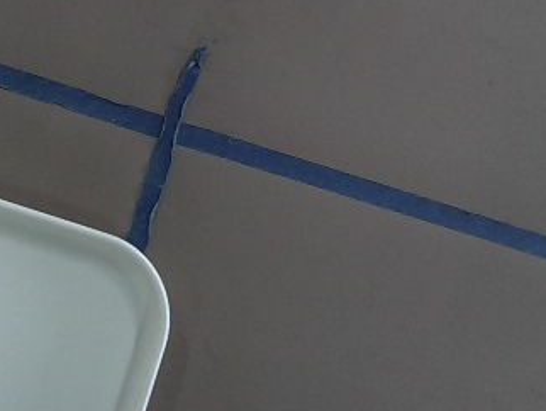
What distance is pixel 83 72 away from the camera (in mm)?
325

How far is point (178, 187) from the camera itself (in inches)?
13.09

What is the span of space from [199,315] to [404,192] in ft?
0.345

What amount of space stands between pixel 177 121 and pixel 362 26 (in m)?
0.095

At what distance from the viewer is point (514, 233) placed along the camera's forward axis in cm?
36.9

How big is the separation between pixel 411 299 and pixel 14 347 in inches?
6.63

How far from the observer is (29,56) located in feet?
1.047

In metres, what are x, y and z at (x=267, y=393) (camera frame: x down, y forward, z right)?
(0.077, 0.337, -0.003)

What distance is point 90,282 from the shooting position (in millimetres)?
317

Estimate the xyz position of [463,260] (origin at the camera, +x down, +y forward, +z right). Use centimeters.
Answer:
(2.4, 36.2, 8.3)

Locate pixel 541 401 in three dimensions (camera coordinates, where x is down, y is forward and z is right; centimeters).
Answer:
(8.4, 36.7, 11.6)

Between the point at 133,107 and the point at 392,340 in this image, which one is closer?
the point at 133,107

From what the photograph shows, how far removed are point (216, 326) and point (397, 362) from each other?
80 mm

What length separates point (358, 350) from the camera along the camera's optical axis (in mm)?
348

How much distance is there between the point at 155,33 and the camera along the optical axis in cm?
33.3

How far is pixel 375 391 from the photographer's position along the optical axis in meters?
0.349

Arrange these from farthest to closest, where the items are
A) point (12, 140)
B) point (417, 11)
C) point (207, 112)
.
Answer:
point (417, 11), point (207, 112), point (12, 140)

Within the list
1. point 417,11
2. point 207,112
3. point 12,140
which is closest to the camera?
point 12,140

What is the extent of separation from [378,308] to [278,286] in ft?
0.148

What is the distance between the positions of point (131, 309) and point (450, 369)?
141 millimetres

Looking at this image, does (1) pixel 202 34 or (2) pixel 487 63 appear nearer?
(1) pixel 202 34

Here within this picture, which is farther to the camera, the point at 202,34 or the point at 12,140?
the point at 202,34

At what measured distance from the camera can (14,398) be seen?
0.309m
